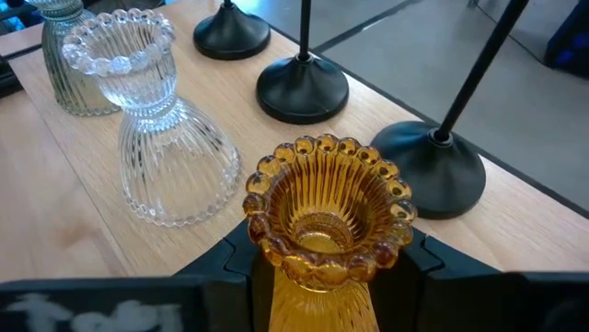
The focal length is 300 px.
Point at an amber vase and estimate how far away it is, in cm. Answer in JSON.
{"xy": [329, 210], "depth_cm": 9.7}
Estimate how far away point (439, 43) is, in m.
2.030
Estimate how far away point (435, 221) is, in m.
0.164
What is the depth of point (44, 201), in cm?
33.0
